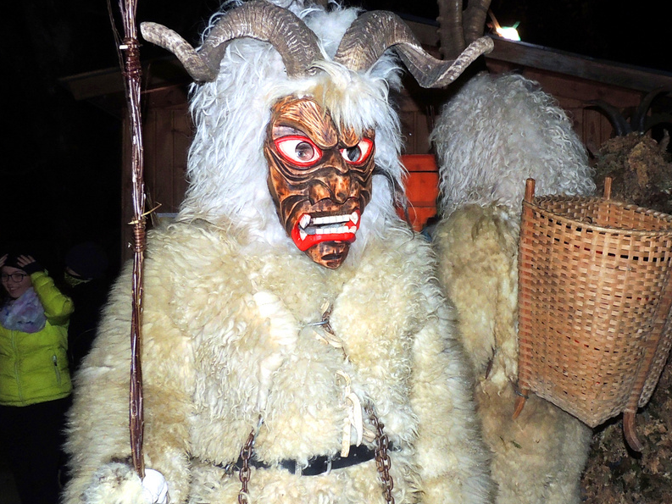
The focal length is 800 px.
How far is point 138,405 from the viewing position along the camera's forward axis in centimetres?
207

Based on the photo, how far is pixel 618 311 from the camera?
8.28 feet

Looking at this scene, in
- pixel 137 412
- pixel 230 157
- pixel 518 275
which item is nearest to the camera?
pixel 137 412

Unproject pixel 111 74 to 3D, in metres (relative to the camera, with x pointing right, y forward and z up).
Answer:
(-1.80, 6.79, 1.44)

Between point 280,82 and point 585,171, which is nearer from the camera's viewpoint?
point 280,82

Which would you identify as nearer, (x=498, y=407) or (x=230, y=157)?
(x=230, y=157)

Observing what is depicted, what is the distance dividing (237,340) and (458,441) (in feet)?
2.63

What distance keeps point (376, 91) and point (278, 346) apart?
0.85 metres

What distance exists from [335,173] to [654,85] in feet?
15.2

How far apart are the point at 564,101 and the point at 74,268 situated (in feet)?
13.3

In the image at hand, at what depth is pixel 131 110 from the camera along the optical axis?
2.04 m

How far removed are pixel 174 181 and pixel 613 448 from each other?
4538mm

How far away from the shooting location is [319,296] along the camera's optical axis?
239cm

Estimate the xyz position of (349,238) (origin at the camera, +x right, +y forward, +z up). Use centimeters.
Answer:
(4, 238, 4)

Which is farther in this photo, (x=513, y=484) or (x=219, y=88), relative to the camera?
(x=513, y=484)

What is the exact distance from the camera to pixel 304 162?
7.70ft

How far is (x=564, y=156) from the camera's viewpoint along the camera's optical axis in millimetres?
3311

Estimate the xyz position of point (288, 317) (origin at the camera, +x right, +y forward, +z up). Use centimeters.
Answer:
(-13, 231, -19)

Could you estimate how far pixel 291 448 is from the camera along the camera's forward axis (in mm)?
2240

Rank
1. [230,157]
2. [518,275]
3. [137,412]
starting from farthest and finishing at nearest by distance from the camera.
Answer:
[518,275], [230,157], [137,412]

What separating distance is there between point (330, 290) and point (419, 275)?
0.32 meters

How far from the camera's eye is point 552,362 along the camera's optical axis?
275 cm

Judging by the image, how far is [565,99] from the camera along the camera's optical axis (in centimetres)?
660
